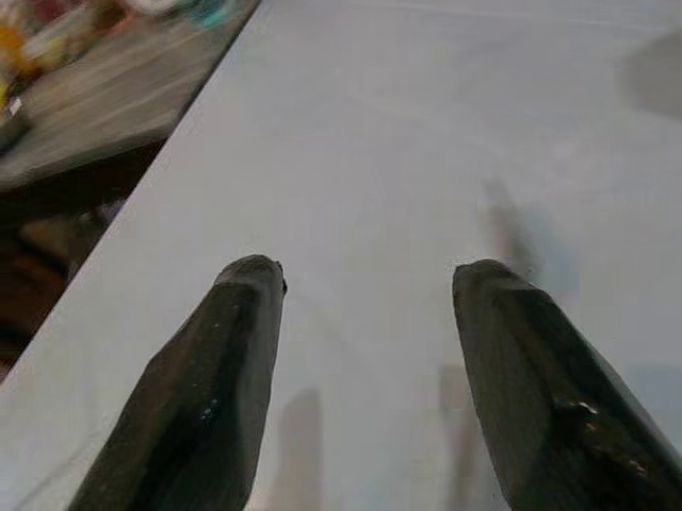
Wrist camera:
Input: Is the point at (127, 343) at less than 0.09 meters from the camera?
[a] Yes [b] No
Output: b
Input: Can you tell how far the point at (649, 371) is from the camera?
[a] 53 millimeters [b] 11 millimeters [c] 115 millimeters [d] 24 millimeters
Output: c
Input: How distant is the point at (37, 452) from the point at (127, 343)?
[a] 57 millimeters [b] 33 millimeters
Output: a
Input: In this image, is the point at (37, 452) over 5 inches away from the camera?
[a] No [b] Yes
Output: b
